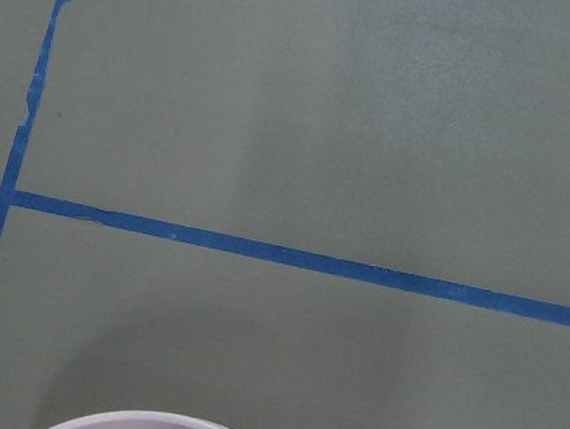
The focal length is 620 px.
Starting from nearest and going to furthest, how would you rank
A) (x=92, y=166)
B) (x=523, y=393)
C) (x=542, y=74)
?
(x=523, y=393) → (x=542, y=74) → (x=92, y=166)

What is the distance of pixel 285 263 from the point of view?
36.4 cm

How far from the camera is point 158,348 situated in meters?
0.365

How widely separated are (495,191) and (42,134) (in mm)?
282

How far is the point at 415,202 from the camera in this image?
359 millimetres

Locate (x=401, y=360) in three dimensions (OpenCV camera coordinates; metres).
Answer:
(0.065, 0.082, 0.346)

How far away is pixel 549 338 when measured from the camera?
0.337 meters

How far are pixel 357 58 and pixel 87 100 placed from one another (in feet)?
0.566

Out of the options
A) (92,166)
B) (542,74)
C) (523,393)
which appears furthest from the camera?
(92,166)

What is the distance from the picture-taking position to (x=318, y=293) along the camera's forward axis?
358 mm

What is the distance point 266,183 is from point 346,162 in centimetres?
5.0

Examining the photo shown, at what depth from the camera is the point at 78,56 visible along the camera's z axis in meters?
0.403

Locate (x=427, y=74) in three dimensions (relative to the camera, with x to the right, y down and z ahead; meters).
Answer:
(0.086, -0.085, 0.370)

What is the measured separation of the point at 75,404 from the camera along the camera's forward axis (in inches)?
14.42

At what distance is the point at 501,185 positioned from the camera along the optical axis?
35.4 cm

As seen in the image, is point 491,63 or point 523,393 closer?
point 523,393

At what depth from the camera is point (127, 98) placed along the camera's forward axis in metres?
0.394

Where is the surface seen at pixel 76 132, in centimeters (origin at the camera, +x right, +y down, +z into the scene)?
(-13.2, -5.2, 39.4)

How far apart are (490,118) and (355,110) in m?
0.079

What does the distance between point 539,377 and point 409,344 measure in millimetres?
73

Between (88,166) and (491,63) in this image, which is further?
(88,166)

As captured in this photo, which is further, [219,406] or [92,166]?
[92,166]

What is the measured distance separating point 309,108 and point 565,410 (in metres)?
0.224
